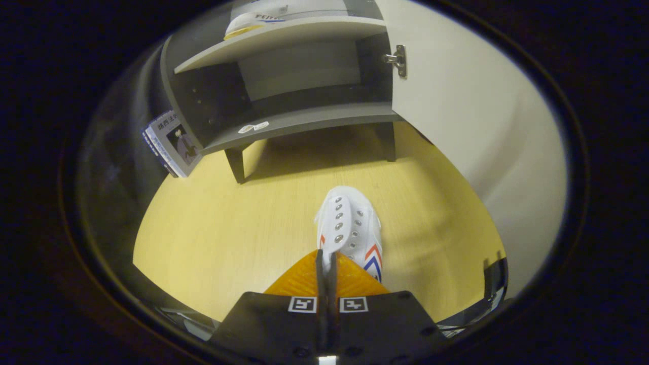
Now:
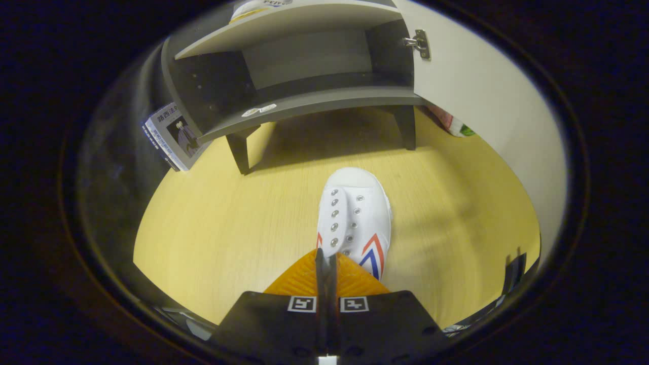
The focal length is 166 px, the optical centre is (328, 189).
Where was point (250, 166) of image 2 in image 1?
[246, 176]
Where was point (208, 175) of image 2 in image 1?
[206, 184]
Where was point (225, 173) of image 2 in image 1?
[223, 182]
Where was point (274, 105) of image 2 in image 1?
[267, 123]
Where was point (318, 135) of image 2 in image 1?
[308, 147]
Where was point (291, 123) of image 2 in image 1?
[283, 137]
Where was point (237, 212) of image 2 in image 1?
[234, 219]
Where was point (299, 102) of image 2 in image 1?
[290, 120]
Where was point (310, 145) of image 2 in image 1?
[300, 158]
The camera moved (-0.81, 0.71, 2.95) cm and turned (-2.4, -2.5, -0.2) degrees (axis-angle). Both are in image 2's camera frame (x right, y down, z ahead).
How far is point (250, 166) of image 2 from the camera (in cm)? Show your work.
Match in image 1: (246, 176)
Lens distortion: too large to triangulate
Depth by eye ~ 30.8 cm
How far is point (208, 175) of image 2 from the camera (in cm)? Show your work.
Match in image 1: (206, 184)
Lens distortion: too large to triangulate
Depth by eye ~ 32.6 cm
